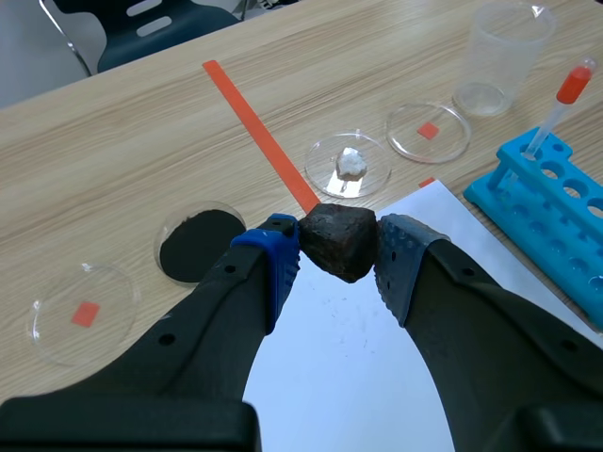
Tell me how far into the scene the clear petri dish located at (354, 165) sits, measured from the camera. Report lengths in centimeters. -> around 38.2 centimetres
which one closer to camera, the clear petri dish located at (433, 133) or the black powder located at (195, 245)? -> the black powder
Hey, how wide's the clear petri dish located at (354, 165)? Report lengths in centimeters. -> around 9.1 centimetres
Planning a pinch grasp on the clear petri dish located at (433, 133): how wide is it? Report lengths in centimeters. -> around 9.3 centimetres
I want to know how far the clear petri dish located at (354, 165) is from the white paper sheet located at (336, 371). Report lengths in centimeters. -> around 20.2 centimetres
